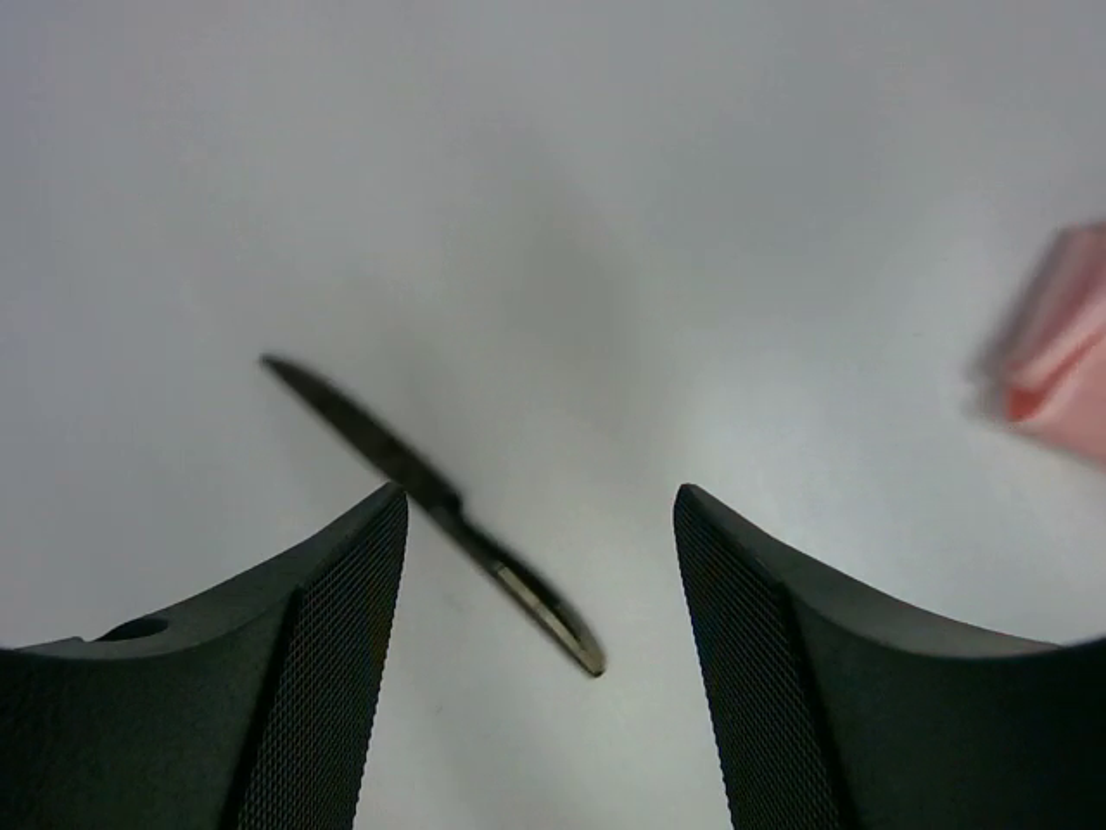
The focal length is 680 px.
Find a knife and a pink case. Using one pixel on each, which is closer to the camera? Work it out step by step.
Knife: pixel (434, 502), depth ~ 31.4 cm
Pink case: pixel (1053, 357), depth ~ 25.9 cm
Compare the depths: 25.9 < 31.4
Answer: pink case
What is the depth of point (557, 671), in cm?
31.6
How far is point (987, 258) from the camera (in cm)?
27.3
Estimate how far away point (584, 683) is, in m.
0.32
